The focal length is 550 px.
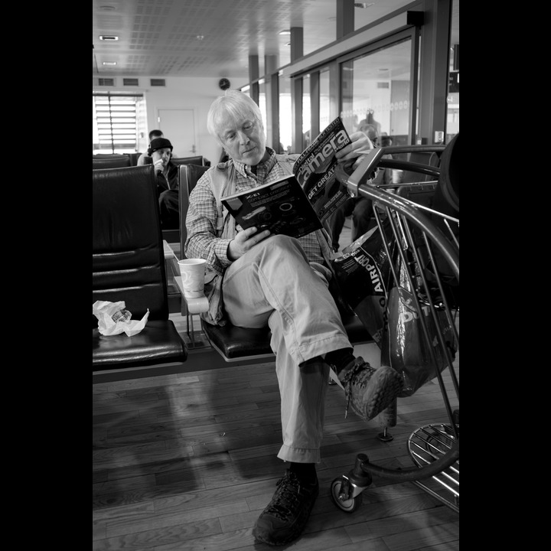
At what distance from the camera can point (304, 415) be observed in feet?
4.91

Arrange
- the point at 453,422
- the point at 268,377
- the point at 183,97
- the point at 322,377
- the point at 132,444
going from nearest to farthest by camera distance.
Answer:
the point at 453,422 → the point at 322,377 → the point at 132,444 → the point at 268,377 → the point at 183,97

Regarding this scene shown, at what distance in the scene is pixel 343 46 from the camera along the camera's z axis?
703 centimetres

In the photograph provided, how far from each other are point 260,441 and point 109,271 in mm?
861

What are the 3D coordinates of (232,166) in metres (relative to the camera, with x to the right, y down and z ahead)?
(-0.17, -0.42, 2.10)

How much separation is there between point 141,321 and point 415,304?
99cm

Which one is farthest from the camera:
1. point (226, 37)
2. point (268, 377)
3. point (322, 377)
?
point (226, 37)

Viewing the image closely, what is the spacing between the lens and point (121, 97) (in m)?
15.5

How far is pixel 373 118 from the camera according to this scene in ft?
24.0

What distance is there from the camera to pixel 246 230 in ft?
5.65

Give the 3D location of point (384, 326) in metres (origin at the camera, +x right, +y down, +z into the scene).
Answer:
(0.33, 0.15, 1.65)

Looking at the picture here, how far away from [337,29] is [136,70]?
8324 millimetres

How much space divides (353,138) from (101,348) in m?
1.07

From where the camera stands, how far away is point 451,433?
1.71 metres

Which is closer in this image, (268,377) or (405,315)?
(405,315)

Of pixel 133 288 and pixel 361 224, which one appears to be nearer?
pixel 133 288

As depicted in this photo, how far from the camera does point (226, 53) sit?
1174cm

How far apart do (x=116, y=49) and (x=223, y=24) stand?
10.8ft

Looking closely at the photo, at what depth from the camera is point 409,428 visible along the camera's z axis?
2008 mm

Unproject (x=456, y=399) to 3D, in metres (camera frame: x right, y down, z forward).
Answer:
(0.75, 0.51, 2.27)

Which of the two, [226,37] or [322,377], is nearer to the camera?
[322,377]

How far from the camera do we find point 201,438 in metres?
1.97

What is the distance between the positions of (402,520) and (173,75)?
50.2 ft
